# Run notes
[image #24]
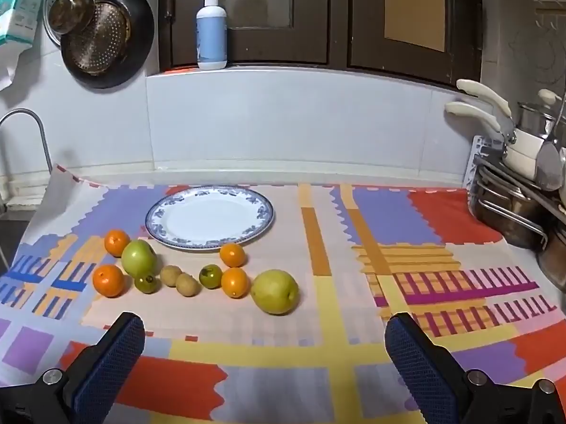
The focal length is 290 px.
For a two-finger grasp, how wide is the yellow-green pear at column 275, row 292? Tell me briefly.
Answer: Roughly 4.7 cm.
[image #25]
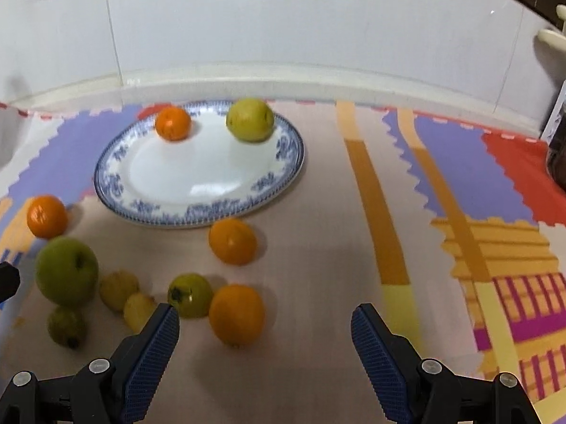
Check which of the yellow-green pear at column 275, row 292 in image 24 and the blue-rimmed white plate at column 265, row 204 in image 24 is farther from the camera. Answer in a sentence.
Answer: The blue-rimmed white plate is deeper.
